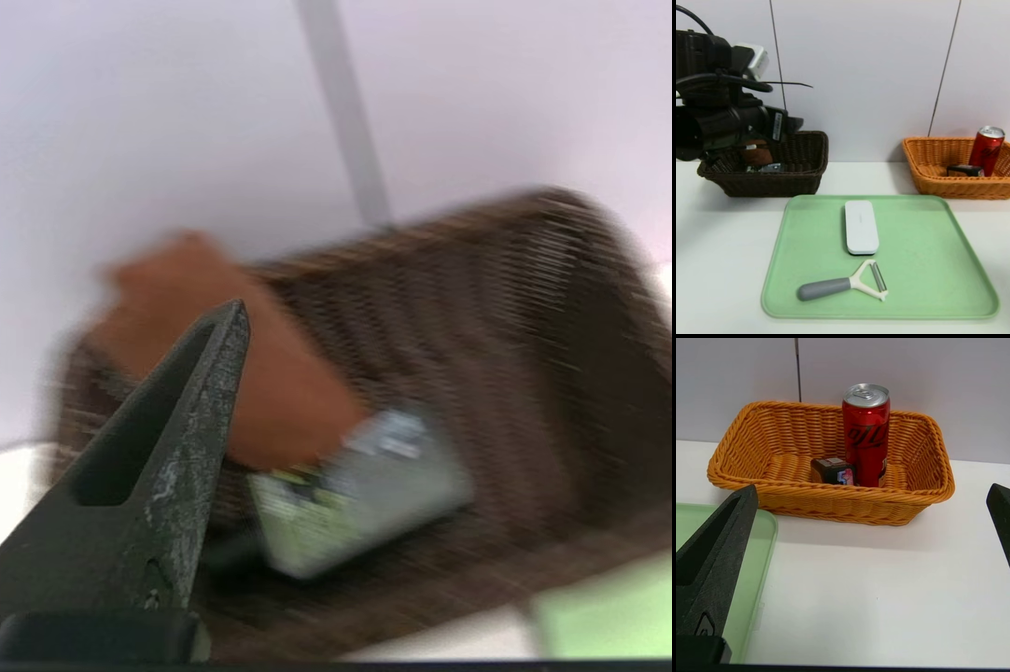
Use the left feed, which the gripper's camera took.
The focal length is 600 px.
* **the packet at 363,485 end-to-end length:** 4.3 inches
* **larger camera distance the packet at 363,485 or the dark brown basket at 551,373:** the dark brown basket
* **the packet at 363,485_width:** 2.0 inches
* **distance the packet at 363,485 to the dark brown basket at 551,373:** 5.2 inches
